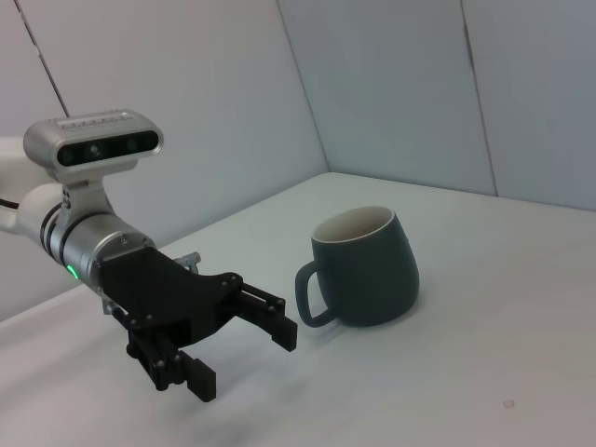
Across, is the grey cup @ (365, 265) bigger than 1.9 inches?
yes
